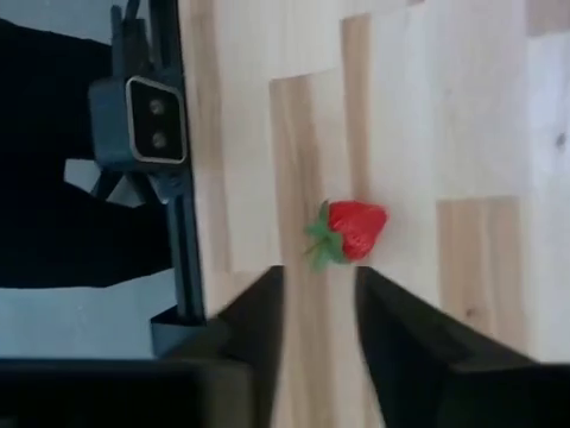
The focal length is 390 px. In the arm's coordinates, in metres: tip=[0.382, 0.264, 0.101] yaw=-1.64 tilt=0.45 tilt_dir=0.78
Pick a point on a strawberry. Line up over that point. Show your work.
Strawberry: pixel (354, 230)
Going straight down, the gripper lands at: (364, 244)
Error right in the picture: about -0.004 m
Error up in the picture: about 0.007 m
Picture right, in the arm's axes = (cos(yaw), sin(yaw)) = (cos(-1.64), sin(-1.64)) = (-0.069, -0.998)
Picture up, in the arm's axes = (-sin(yaw), cos(yaw)) = (0.998, -0.069)
Move = error right * picture right + error up * picture up = -0.004 * (-0.069, -0.998) + 0.007 * (0.998, -0.069) = (0.007, 0.004) m
New position = tip + move = (0.382, 0.264) + (0.007, 0.004) = (0.389, 0.268) m
Length of the move = sqrt(0.007^2 + 0.004^2) = 0.008 m
Already lined up (within 0.02 m)? 0.008 < 0.02, so yes
